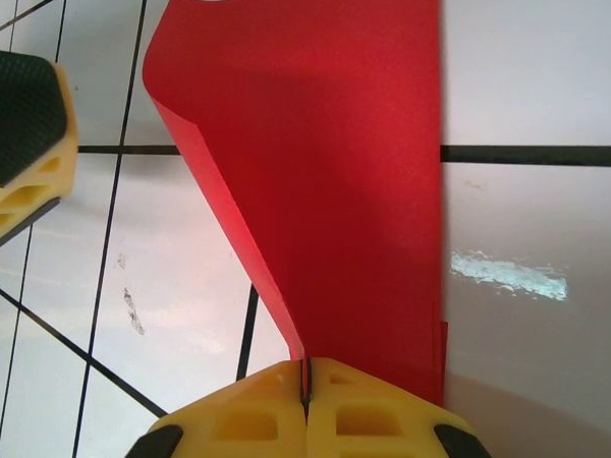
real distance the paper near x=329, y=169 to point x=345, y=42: 3.4 centimeters.
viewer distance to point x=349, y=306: 9.8 centimeters.
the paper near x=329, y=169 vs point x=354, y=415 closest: Point x=354, y=415.
